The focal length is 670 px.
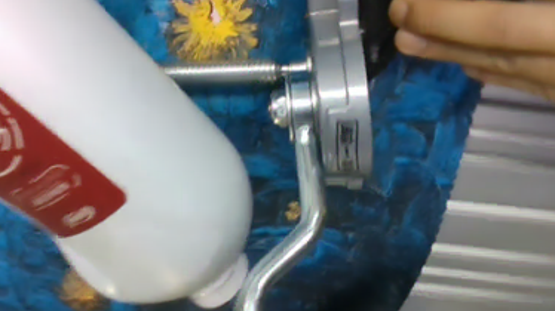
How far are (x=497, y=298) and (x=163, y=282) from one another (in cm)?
26.6

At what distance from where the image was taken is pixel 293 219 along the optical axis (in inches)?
17.11

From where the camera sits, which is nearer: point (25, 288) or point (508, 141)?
point (508, 141)

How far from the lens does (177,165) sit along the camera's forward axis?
0.29m

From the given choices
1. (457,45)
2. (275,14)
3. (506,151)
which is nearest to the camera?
(457,45)

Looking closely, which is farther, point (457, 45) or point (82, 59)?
point (457, 45)

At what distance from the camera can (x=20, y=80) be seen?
244 millimetres

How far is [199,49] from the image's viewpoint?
1.171 feet

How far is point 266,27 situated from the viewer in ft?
1.14

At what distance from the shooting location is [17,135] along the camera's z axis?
0.825 ft

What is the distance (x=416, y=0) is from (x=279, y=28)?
0.236 ft

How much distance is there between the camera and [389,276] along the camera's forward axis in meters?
0.45

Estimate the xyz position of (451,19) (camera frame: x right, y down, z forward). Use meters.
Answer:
(0.076, -0.059, 0.300)

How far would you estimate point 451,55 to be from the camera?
0.32 metres

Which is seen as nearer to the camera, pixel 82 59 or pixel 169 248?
pixel 82 59

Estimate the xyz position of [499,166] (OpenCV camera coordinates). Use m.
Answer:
(0.131, 0.007, 0.410)

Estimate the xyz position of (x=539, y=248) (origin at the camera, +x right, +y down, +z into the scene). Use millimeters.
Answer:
(169, 60, 451)

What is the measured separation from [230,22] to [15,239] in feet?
0.73

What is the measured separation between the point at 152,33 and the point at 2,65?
0.390 feet

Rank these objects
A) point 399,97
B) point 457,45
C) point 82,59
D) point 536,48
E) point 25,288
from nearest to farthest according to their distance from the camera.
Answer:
point 82,59
point 536,48
point 457,45
point 399,97
point 25,288

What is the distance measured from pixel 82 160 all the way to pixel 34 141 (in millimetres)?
20

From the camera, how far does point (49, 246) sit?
0.45 meters

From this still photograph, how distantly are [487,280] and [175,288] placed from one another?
240 millimetres
